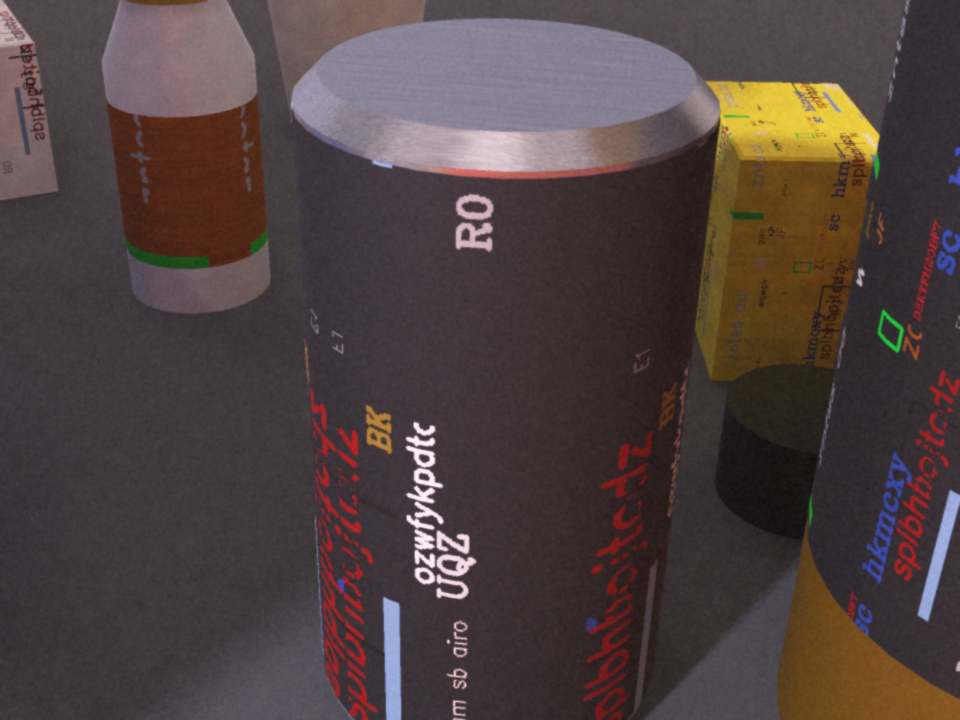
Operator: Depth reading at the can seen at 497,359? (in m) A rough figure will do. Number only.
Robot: 0.18
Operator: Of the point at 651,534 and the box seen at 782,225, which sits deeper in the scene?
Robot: box seen at 782,225
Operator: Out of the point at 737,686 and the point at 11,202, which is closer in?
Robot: point at 737,686
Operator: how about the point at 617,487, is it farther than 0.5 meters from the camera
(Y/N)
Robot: N.
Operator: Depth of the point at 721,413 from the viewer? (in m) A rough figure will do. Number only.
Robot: 0.33
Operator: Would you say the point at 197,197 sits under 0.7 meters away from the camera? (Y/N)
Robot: Y.
